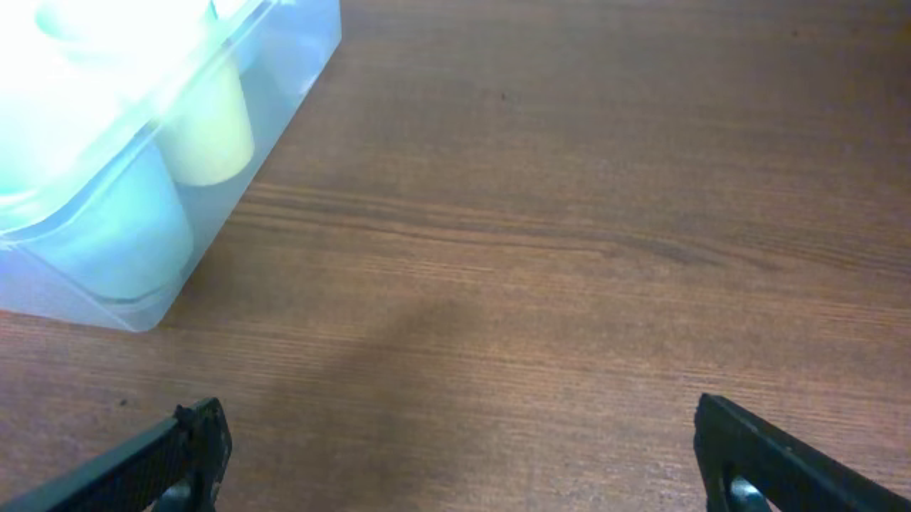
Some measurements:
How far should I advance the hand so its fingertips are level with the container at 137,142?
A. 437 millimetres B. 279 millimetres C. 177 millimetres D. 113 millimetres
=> D.
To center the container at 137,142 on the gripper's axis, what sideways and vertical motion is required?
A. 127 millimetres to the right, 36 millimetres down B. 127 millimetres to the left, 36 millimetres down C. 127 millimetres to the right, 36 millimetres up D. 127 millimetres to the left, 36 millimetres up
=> D.
